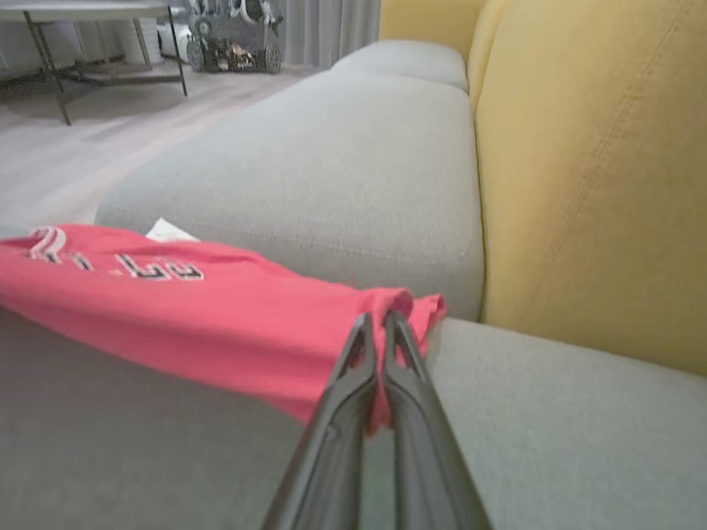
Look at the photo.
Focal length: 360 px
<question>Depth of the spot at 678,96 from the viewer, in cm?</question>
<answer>24.5 centimetres</answer>
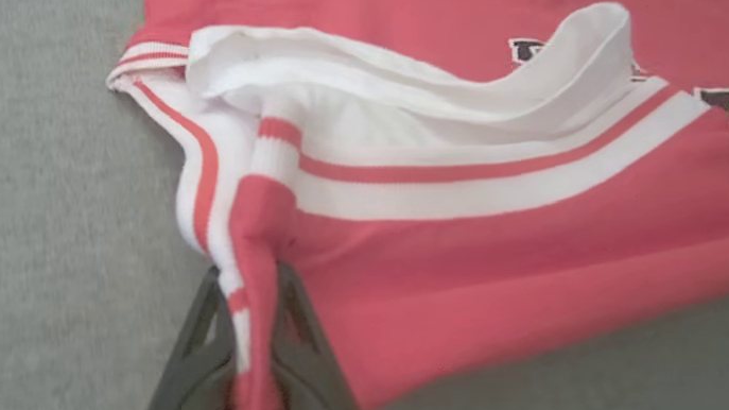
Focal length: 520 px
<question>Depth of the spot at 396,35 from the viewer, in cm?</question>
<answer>22.9 centimetres</answer>
